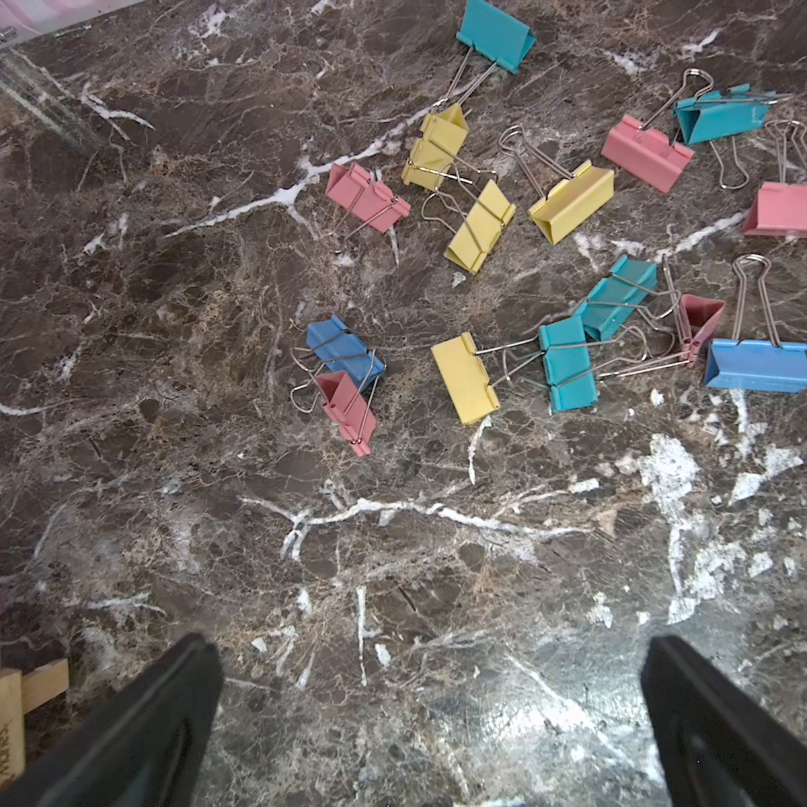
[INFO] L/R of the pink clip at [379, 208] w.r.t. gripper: left
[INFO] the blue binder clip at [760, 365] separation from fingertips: 0.261 m
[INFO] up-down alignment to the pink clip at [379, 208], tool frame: 0.060 m up
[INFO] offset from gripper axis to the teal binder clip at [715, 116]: 0.175 m right, 0.110 m up
